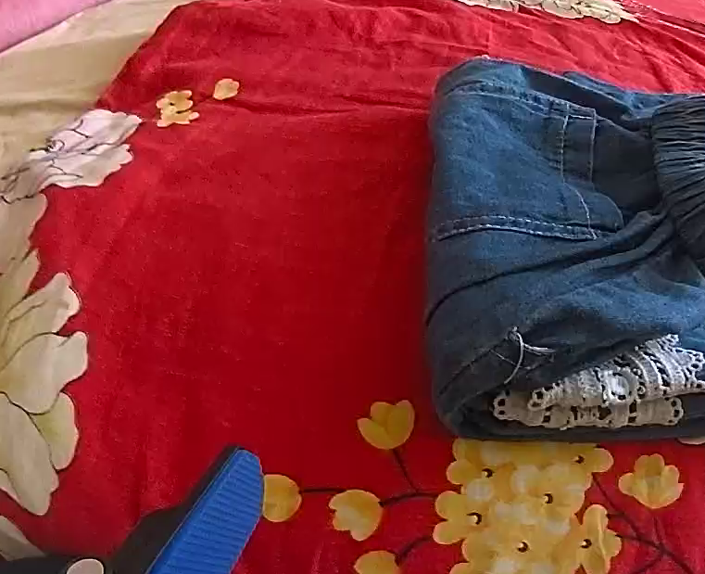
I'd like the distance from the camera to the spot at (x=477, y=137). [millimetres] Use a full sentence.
The spot at (x=477, y=137) lies at roughly 225 millimetres from the camera.
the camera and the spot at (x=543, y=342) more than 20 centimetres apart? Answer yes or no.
no
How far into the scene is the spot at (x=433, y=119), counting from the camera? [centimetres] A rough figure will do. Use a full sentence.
The spot at (x=433, y=119) has a depth from the camera of 25 centimetres.
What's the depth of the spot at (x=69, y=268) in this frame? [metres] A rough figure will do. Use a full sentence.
In this image, the depth of the spot at (x=69, y=268) is roughly 0.24 metres.
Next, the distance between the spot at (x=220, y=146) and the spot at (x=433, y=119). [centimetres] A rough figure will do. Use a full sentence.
The spot at (x=220, y=146) and the spot at (x=433, y=119) sit about 12 centimetres from each other.
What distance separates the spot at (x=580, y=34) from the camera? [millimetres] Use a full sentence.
The spot at (x=580, y=34) sits 400 millimetres from the camera.
